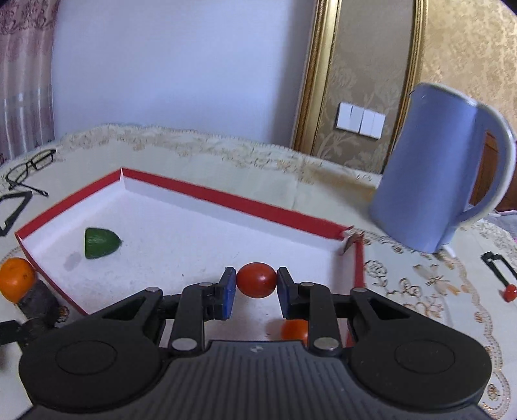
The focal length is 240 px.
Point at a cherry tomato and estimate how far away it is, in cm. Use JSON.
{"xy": [255, 277], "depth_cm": 13.2}
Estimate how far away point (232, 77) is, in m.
0.764
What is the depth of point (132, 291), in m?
0.177
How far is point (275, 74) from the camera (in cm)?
74.9
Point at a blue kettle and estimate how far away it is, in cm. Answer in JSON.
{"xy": [420, 199], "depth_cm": 26.4}
